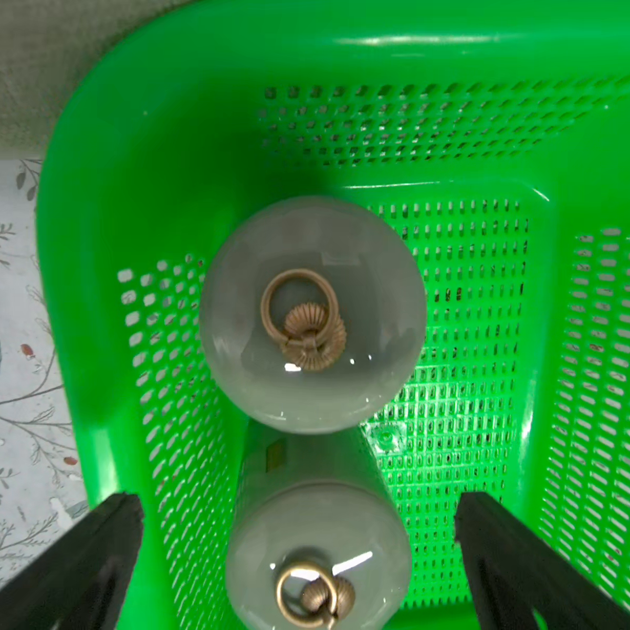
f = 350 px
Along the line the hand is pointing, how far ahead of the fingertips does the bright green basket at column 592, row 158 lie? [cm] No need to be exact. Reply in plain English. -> Along where the gripper points, the separation between its tips and the bright green basket is 11 cm.
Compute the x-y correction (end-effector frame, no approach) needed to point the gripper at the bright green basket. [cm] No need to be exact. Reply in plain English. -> Centering the claw on the bright green basket means moving it 13 cm to the right and 7 cm up.
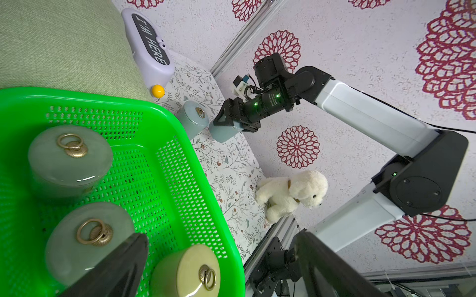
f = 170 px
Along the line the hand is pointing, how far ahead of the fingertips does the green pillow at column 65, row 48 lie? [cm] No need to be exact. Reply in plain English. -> Along where the gripper points, the separation between its tips and the green pillow is 18 cm.
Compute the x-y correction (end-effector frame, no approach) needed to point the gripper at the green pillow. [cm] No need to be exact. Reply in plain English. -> Centering the claw on the green pillow means moving it 21 cm to the left and 10 cm up.
